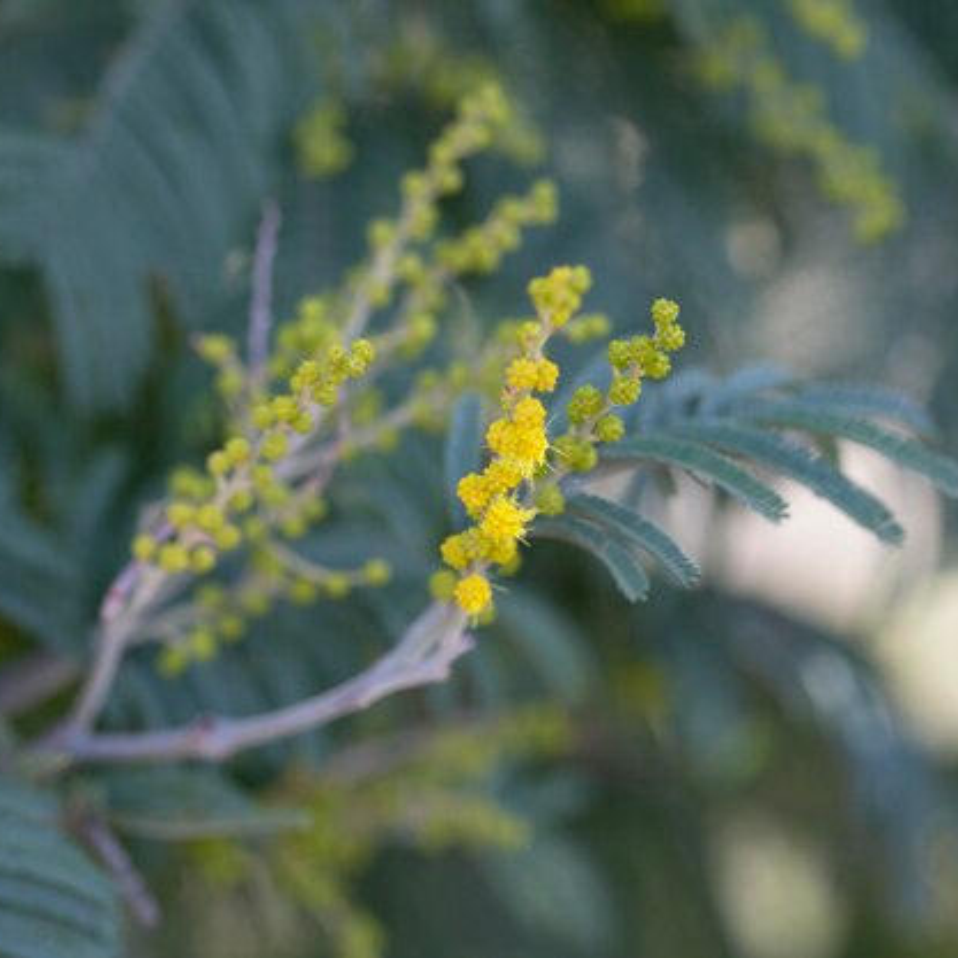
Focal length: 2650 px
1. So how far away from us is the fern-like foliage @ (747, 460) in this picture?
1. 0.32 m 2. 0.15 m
1
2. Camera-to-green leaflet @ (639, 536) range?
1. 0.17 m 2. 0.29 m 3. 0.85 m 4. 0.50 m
2
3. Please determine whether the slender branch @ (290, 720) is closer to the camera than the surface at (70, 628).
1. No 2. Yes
2
